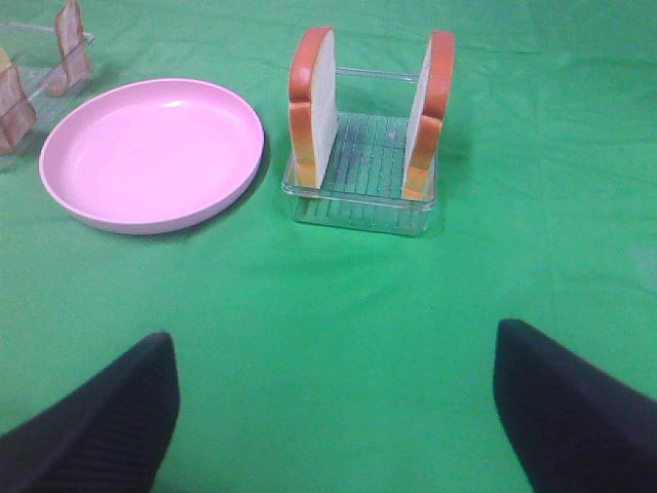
<question>Is point (x=548, y=93) nearer the camera than point (x=507, y=230) is?</question>
<answer>No</answer>
